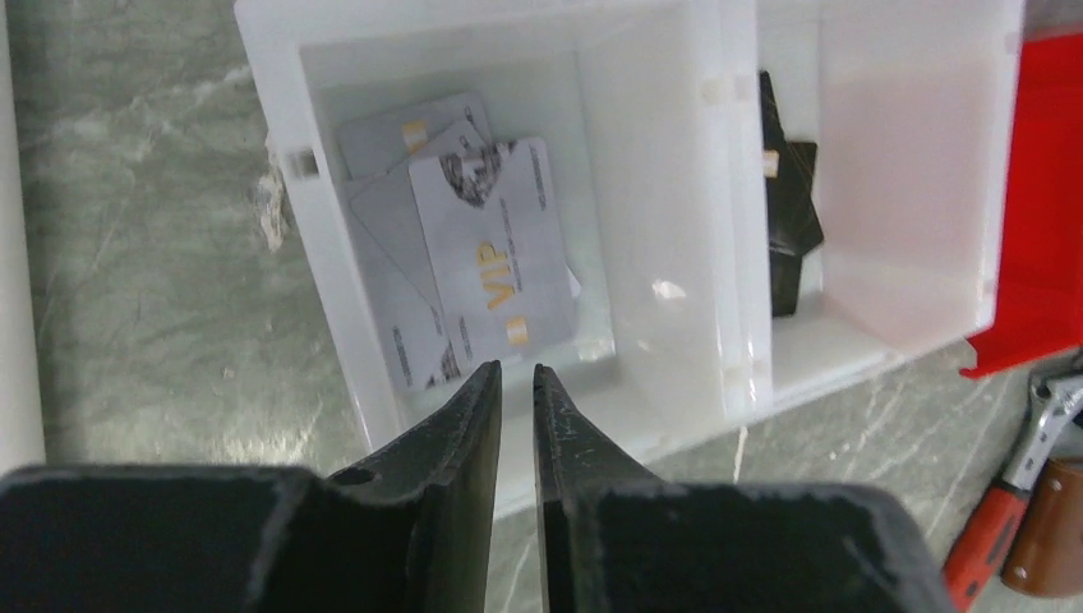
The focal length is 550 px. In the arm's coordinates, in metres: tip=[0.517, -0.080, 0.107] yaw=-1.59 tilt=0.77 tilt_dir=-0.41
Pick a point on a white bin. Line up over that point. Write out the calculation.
White bin: at (319, 243)
Where the gripper would land: (457, 318)
Offset right in the image ≈ -0.049 m
Offset up in the image ≈ 0.036 m
Image right, in the arm's axes = (cos(yaw), sin(yaw)) = (cos(-1.59), sin(-1.59)) = (-0.019, -1.000)
Image up, in the arm's axes = (-sin(yaw), cos(yaw)) = (1.000, -0.019)
Move = offset right × image right + offset up × image up = -0.049 × (-0.019, -1.000) + 0.036 × (1.000, -0.019) = (0.037, 0.048) m
Target = tip + move = (0.517, -0.080) + (0.037, 0.048) = (0.554, -0.032) m
Length of the move = √(0.037² + 0.048²) = 0.061 m
Lined up already (within 0.02 m)? 0.061 ≥ 0.02, so no
